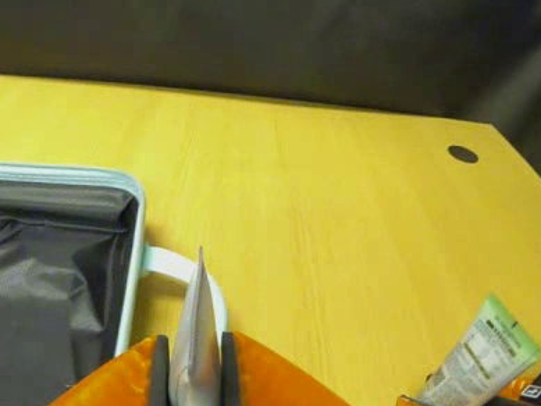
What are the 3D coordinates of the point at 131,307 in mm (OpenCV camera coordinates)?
(-91, 83, 283)

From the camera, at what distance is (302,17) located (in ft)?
2.13

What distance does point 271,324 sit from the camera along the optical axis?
373 millimetres

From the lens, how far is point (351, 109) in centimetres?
76.9

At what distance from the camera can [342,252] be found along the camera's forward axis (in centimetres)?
46.7

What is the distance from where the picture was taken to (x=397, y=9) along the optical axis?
2.115 feet

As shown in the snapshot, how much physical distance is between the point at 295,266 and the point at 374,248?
3.87 inches

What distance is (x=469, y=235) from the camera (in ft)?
1.70

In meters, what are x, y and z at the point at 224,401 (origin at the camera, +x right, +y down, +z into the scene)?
(-0.009, 0.057, 0.102)

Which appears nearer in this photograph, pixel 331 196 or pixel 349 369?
pixel 349 369

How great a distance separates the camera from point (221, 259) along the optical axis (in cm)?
43.2

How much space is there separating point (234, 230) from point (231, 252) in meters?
0.04

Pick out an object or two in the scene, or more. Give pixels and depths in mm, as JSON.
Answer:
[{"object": "wooden desk", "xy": [312, 198], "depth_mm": 538}]

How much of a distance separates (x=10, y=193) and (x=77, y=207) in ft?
0.23

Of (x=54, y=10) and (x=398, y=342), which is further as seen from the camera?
(x=54, y=10)

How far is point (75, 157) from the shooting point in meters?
0.53

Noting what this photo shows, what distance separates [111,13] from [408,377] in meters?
0.69

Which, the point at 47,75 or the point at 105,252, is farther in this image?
the point at 47,75
